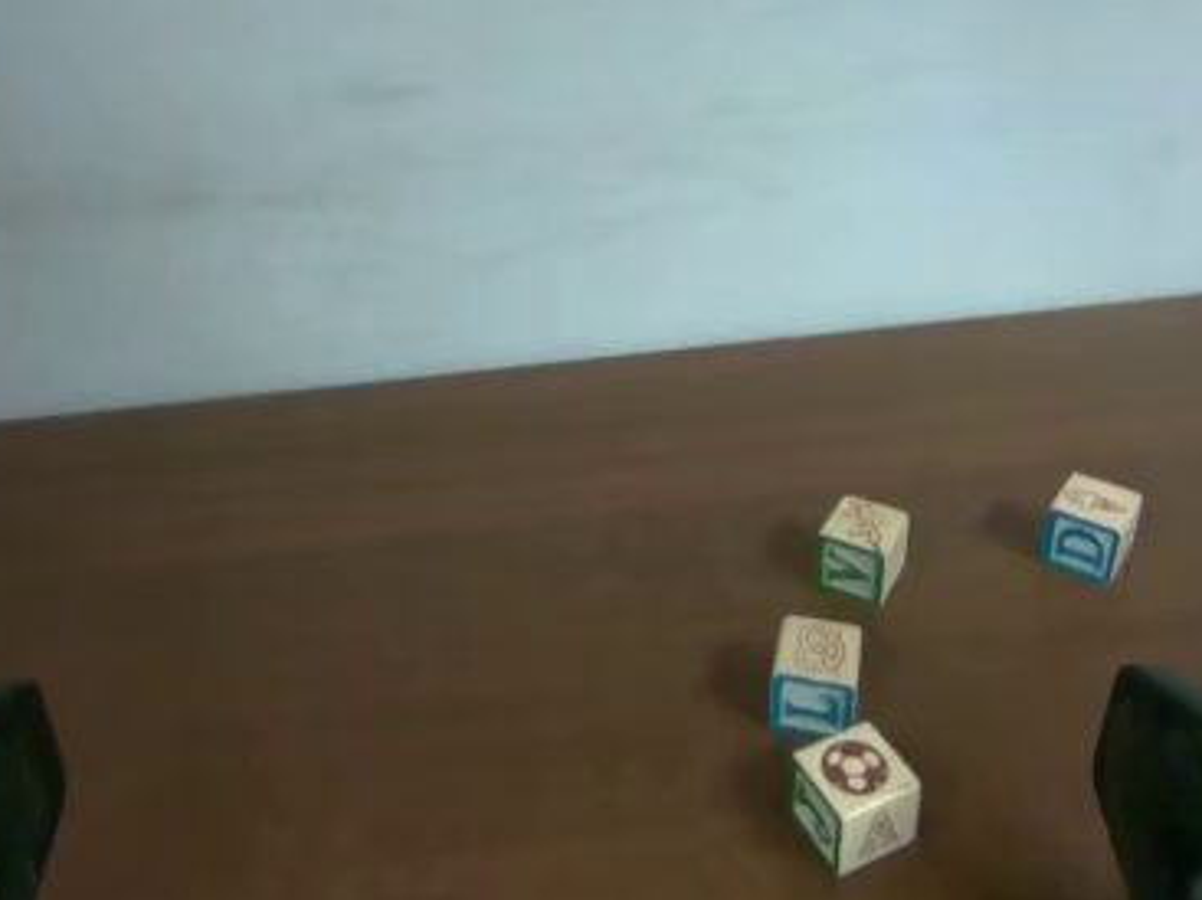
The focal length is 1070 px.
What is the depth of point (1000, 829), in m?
0.36
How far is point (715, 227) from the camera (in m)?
0.62
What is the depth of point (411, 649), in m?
0.45
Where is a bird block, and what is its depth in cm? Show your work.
Location: (856, 780)
Endpoints: (826, 736), (886, 856)
Span in the image = sqrt((886 - 826)**2 + (856 - 736)**2) = 134 px
True span ~ 4.2 cm
Depth = focal length * true span / span in the image = 1070 * 4.2 / 134 = 33.5 cm
